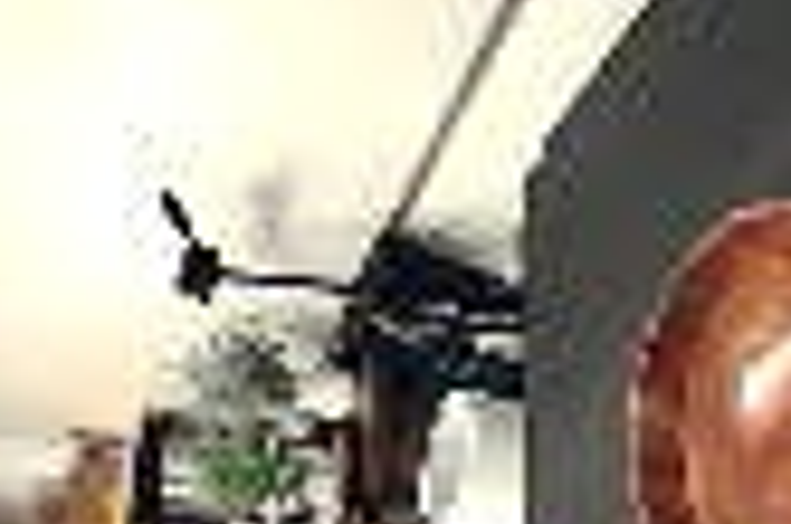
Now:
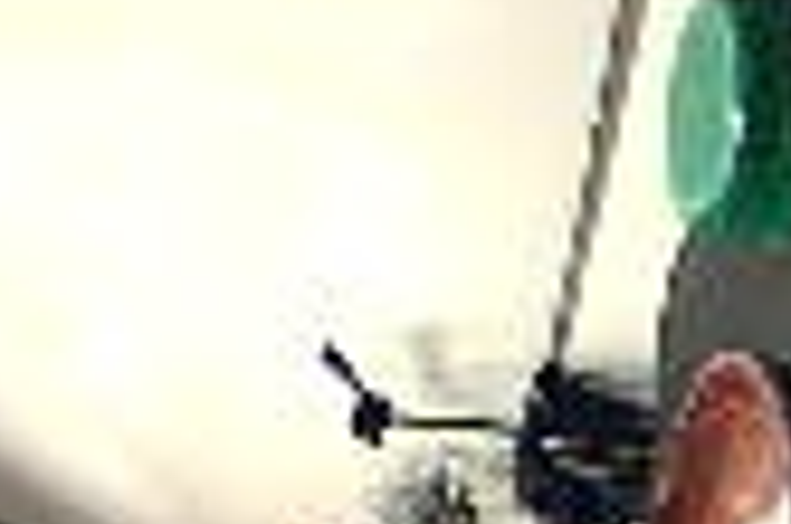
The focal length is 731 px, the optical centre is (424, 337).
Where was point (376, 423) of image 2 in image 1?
[206, 279]
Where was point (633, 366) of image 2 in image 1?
[481, 230]
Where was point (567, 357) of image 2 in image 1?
[411, 218]
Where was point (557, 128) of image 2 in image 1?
out of view
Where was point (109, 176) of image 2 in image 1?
out of view
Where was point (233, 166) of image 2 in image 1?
out of view
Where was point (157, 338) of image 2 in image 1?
out of view
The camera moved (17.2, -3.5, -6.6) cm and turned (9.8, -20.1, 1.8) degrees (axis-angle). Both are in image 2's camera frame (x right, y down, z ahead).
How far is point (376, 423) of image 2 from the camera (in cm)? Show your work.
Match in image 1: (206, 279)
Lens distortion: small
With the camera's turn undone = (206, 279) rotated by (-9.8, 20.1, -1.8) degrees = (469, 408)
Disparity in x = 469 - 376 = 93 px
Pixels from centre = 469 - 424 = 45 px
Depth = (focal length × move right - pixels from centre × move ahead) / disparity = (731 × 17.2 - 45 × (-6.6)) / 93 = (12573.2 - (-297)) / 93 = 12870.2 / 93 = 138.4 cm
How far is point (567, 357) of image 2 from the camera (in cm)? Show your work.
Match in image 1: (411, 218)
Lens distortion: small
With the camera's turn undone = (411, 218) rotated by (-9.8, 20.1, -1.8) degrees = (674, 339)
Disparity in x = 674 - 567 = 107 px
Pixels from centre = 674 - 424 = 250 px
Depth = (focal length × move right - pixels from centre × move ahead) / disparity = (731 × 17.2 - 250 × (-6.6)) / 107 = (12573.2 - (-1650)) / 107 = 14223.2 / 107 = 132.9 cm
